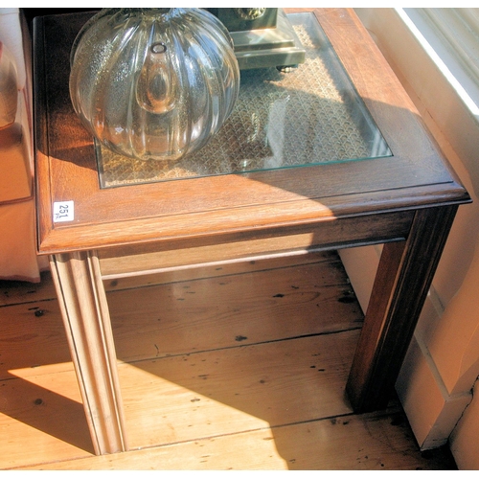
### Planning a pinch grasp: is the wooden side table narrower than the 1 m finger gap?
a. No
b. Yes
b. Yes

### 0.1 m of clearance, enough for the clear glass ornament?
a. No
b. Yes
a. No

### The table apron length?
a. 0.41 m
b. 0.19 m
a. 0.41 m

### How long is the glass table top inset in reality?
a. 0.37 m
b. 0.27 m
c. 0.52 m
a. 0.37 m

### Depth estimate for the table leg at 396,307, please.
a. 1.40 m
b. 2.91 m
a. 1.40 m

